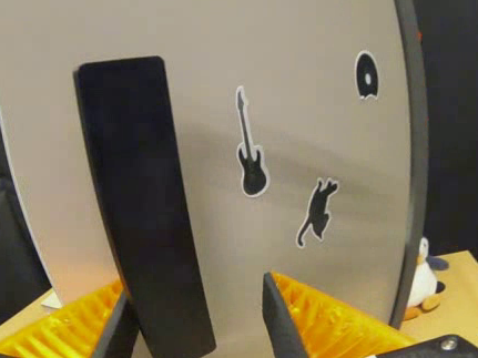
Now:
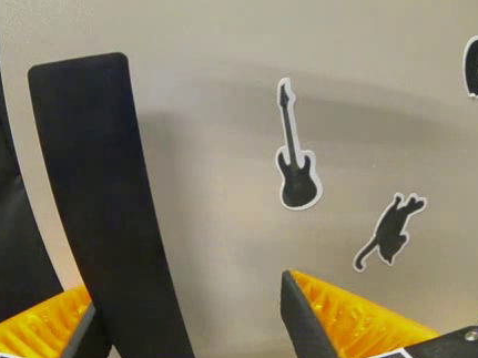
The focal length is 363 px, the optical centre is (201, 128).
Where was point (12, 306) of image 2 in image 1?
out of view
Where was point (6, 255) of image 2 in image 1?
out of view
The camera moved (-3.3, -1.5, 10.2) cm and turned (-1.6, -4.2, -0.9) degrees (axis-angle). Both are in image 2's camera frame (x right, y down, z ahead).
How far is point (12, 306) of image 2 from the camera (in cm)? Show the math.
In image 1: out of view, so can't triangulate
Depth by eye ≈ 87.9 cm
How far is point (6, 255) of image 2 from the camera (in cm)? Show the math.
In image 1: out of view, so can't triangulate
Depth by eye ≈ 90.5 cm
